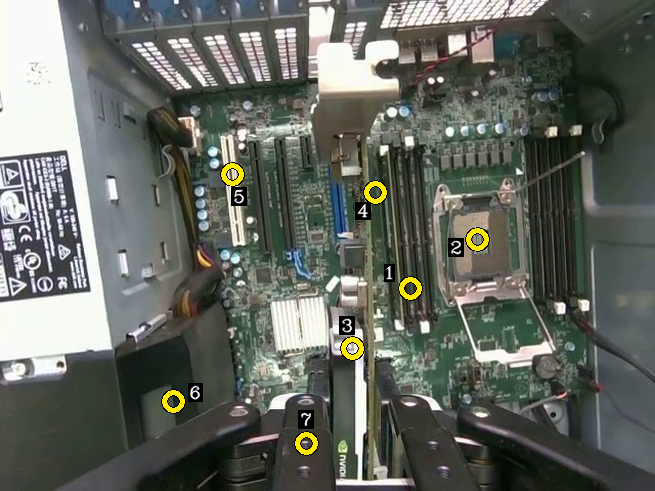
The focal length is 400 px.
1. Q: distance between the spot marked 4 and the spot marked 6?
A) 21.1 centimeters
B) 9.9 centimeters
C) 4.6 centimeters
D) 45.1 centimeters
A)
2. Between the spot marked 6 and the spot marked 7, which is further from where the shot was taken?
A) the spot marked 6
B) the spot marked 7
A)
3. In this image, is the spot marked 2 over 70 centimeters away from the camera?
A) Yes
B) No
B)
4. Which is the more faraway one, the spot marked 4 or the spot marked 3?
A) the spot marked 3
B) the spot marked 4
B)
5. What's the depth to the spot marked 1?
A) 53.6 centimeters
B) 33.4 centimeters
B)
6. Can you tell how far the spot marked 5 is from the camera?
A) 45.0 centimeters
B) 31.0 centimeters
B)
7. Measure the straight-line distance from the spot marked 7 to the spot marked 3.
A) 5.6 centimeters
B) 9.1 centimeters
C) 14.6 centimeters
A)
